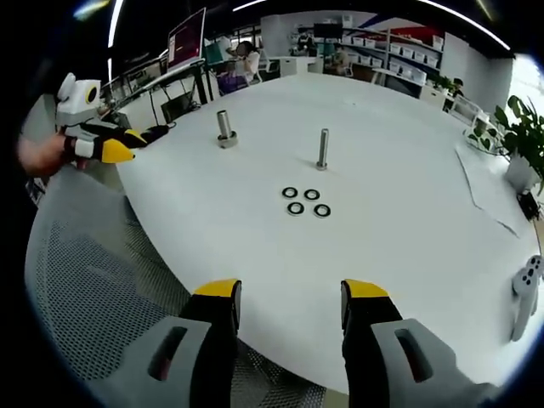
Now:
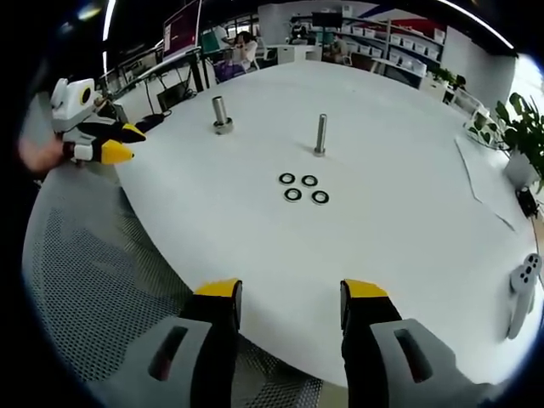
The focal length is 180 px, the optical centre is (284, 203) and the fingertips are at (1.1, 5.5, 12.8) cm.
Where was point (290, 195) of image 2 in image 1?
[293, 208]
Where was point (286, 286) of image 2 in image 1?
[286, 293]
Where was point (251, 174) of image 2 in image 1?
[254, 188]
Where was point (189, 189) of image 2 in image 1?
[193, 201]
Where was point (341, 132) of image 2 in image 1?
[342, 145]
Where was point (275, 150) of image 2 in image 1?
[278, 164]
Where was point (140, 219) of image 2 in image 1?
[143, 226]
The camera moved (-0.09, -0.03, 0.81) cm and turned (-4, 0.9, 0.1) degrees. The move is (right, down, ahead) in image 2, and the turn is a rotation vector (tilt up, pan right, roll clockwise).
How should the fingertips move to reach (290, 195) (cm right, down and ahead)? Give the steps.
In image 1: (293, 208)
Lens distortion: small
With the camera's turn undone = (293, 208) rotated by (4, -0.9, -0.1) degrees = (290, 195)
Disparity in x = 290 - 290 = 0 px, too small to triangulate
Depth by eye ≈ 20.4 cm
Right of the camera = (x - centre x) × depth / focal length = (290 - 284) × 20.4 / 180 = 0.7 cm
Down from the camera = (y - centre y) × depth / focal length = (195 - 203) × 20.4 / 180 = -0.9 cm
Offset = (right, down, depth) - fingertips = (0.7, -0.9, 20.4) - (1.1, 5.5, 12.8) = (-0.4, -6.4, 7.6) cm
Between the fingers? no
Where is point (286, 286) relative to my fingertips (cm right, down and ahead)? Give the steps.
In image 1: (286, 293)
Lens distortion: small
With the camera's turn undone = (286, 293) rotated by (4, -0.9, -0.1) degrees = (283, 278)
Disparity in y = 278 - 286 = -8 px, too small to triangulate
Depth by eye ≈ 14.4 cm
Right of the camera ≈ 0.2 cm
Down from the camera ≈ 7.2 cm
Offset = (right, down, depth) - fingertips = (0.2, 7.2, 14.4) - (1.1, 5.5, 12.8) = (-0.9, 1.7, 1.6) cm
Between the fingers? no
